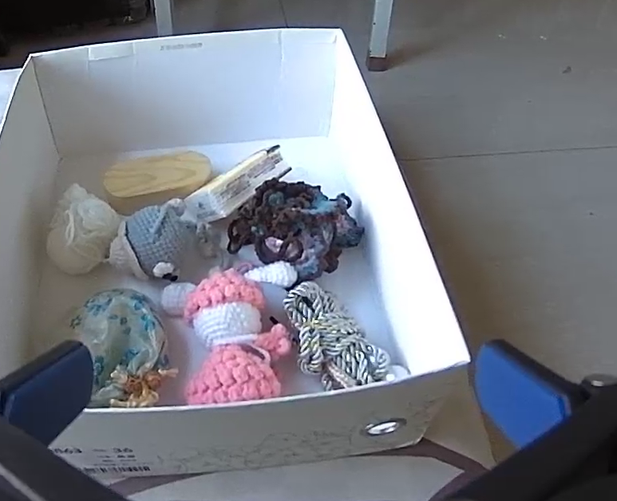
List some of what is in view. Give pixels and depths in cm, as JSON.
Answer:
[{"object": "pink doll", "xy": [234, 341], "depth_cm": 36.7}, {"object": "white box", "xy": [425, 277], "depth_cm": 32.4}]

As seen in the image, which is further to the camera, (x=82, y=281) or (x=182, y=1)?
(x=182, y=1)

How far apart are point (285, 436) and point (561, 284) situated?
0.481 meters

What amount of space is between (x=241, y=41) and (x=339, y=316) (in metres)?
0.237

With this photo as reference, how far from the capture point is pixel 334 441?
1.071ft

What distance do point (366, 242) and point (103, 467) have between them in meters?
0.253

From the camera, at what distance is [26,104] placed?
421mm

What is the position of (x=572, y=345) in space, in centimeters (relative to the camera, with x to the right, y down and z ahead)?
(29.5, 11.1, 61.4)

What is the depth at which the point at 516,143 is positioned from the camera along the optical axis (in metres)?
0.821

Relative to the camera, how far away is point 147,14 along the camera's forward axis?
0.975 metres

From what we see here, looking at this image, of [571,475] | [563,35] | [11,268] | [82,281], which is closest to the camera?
[571,475]

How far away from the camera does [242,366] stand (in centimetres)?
34.9

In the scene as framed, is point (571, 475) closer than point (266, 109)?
Yes

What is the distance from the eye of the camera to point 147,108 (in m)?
0.492

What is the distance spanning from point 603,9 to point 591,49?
8.52 inches

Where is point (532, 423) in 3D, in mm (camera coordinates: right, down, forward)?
(40, 31, 98)

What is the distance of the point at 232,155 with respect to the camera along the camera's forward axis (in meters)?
0.530

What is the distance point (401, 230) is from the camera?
359 millimetres
